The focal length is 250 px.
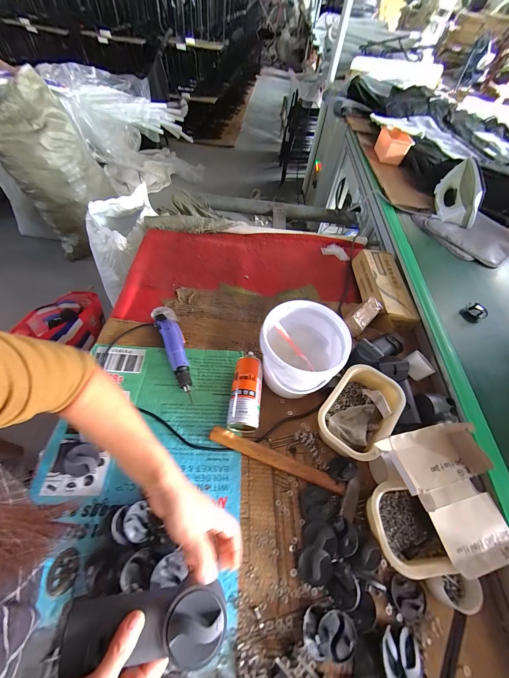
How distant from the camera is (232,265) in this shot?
0.872 metres

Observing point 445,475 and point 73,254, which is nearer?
point 445,475

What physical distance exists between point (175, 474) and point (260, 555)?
27.3 centimetres

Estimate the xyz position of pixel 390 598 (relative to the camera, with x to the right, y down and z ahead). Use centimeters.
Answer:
(22.8, 43.5, 42.1)

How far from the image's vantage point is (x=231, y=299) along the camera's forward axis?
2.549ft

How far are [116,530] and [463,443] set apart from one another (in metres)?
0.652

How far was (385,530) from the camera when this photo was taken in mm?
456

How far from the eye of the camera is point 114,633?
0.252m

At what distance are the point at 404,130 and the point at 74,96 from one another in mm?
2139

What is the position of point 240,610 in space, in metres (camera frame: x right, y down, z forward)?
(-0.022, 0.436, 0.404)

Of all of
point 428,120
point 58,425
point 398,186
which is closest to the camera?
point 58,425

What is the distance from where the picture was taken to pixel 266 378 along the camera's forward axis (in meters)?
0.598

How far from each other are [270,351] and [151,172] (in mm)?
2660

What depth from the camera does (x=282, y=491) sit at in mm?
502

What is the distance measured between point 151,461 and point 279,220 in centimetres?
112.1

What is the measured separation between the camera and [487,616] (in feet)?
1.396

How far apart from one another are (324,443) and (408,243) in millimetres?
836

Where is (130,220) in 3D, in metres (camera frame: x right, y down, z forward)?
(-0.530, -0.506, 1.075)

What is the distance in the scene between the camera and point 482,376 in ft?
2.215

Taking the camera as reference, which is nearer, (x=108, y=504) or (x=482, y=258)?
(x=108, y=504)

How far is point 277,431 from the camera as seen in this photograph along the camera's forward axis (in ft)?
1.857

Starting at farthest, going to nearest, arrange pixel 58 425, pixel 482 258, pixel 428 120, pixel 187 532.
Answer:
pixel 428 120 > pixel 482 258 > pixel 58 425 > pixel 187 532

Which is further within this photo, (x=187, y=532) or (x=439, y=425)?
(x=439, y=425)
